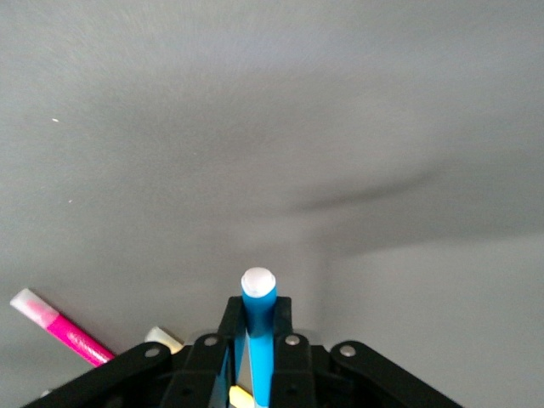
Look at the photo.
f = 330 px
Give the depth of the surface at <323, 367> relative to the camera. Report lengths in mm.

It's about 111 mm away.

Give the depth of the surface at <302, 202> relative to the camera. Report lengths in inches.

7.6 in from the camera.

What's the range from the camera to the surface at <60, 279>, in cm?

The camera is 25.9 cm from the surface at <60, 279>.

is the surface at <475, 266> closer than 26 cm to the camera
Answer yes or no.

yes

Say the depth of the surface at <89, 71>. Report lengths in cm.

Estimated at 16.4 cm.

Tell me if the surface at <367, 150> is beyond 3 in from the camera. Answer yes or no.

yes

